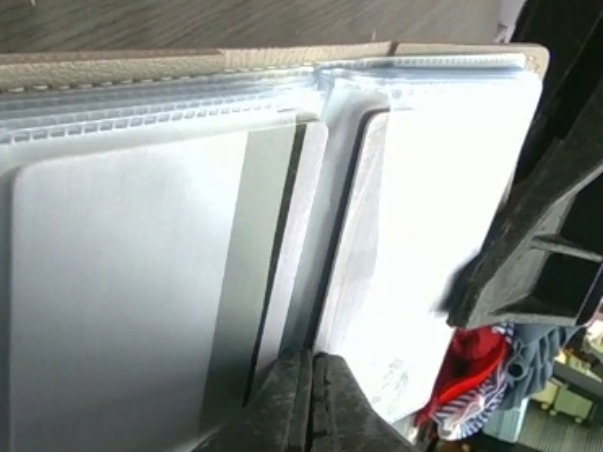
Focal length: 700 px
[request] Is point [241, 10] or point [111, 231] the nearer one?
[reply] Point [111, 231], I think.
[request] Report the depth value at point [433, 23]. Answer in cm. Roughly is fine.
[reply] Estimated at 50 centimeters.
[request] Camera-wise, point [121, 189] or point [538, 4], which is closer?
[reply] Point [121, 189] is nearer the lens.
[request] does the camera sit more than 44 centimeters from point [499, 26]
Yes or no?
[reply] yes
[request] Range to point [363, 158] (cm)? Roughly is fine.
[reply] It's 12 centimeters away.
